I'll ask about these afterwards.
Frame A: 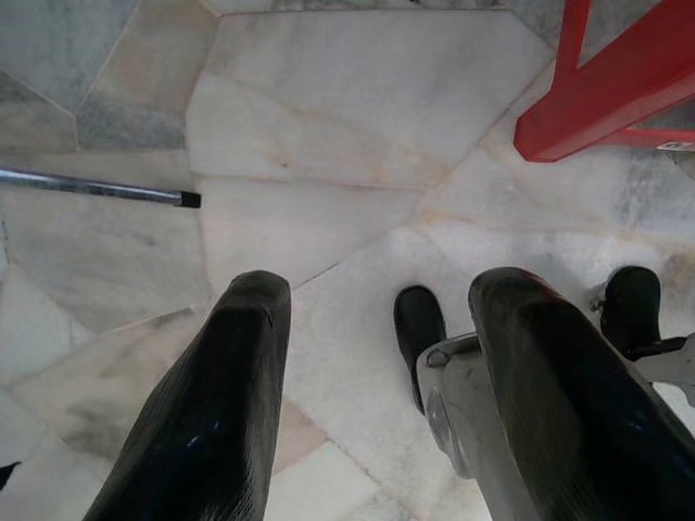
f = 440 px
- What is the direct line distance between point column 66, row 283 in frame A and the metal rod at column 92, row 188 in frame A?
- 16.0 centimeters.
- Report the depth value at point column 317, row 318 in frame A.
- 65.3 centimeters.
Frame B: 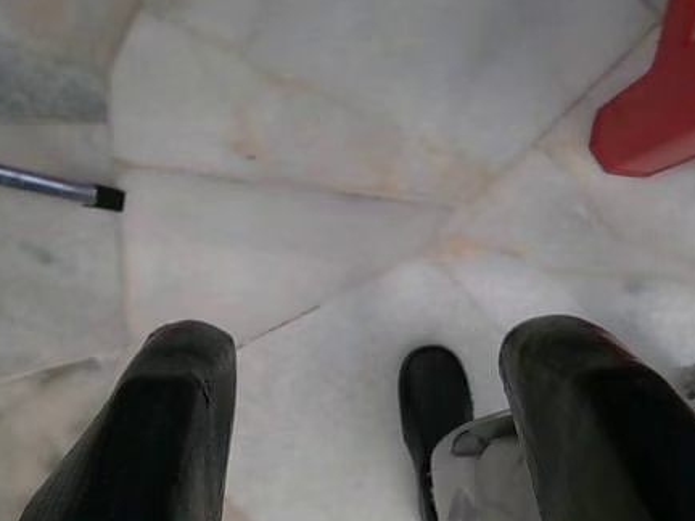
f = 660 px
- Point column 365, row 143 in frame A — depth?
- 64.0 centimeters.
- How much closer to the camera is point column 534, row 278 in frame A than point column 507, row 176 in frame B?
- 56.3 centimeters.
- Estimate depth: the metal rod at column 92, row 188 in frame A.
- 62.0 centimeters.
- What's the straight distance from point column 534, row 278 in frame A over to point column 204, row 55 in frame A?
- 67.7 centimeters.
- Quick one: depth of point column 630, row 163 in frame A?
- 62.0 centimeters.
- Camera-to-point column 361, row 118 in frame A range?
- 63.9 centimeters.
